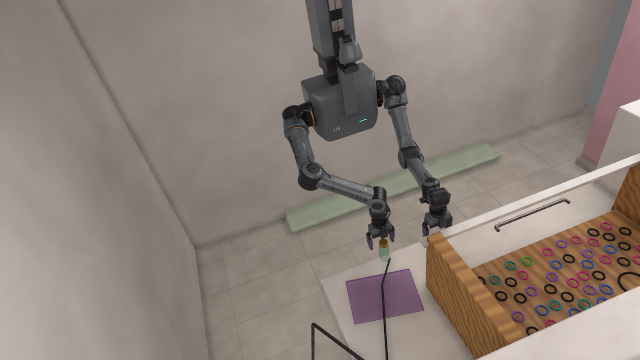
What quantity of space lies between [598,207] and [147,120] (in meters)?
2.511

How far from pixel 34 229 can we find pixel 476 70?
2.951m

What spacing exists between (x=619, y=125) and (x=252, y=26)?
194.4 centimetres

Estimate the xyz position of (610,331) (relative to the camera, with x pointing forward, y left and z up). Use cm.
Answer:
(112.1, -81.2, -42.3)

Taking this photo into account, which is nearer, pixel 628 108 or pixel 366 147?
pixel 628 108

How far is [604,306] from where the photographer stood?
117.6 centimetres

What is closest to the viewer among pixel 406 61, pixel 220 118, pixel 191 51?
pixel 191 51

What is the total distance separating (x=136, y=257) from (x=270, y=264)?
1244 mm

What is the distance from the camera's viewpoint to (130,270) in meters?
1.704

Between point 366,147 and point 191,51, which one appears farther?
point 366,147

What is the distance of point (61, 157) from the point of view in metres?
1.430

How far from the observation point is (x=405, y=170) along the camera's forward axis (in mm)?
3425

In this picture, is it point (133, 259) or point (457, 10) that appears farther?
point (457, 10)

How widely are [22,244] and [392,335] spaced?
1.301 m

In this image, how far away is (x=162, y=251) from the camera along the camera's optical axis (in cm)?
227.1

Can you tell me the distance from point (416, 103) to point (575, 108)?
1748 millimetres

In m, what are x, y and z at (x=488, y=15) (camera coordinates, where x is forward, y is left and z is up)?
(2.816, -1.183, 1.155)

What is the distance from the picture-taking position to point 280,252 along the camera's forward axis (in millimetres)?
3019

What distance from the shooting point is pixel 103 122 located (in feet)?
6.646

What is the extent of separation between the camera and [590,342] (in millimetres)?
1107

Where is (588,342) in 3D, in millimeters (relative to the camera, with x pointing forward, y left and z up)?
(1108, -742, -449)

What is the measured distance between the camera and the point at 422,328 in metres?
1.629

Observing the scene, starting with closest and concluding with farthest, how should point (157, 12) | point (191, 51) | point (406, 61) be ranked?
1. point (157, 12)
2. point (191, 51)
3. point (406, 61)
